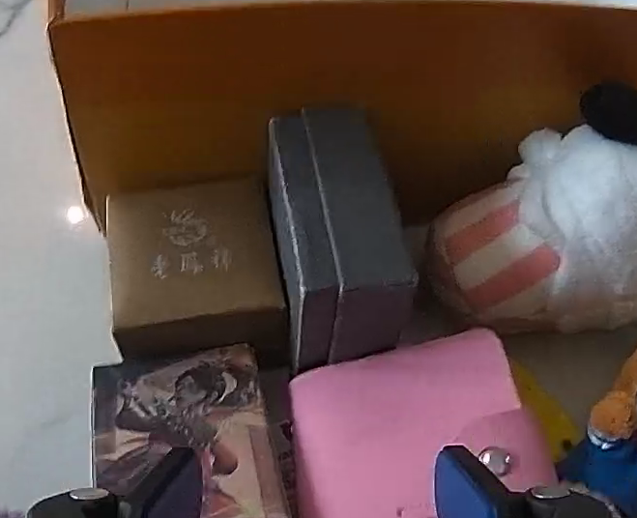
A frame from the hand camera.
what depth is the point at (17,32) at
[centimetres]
38.4 centimetres
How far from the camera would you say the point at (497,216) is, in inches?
9.8 inches
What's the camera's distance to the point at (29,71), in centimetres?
36.3 centimetres
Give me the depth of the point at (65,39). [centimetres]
20.5 centimetres
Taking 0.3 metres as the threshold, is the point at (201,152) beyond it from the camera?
no
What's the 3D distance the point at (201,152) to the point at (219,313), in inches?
2.4 inches
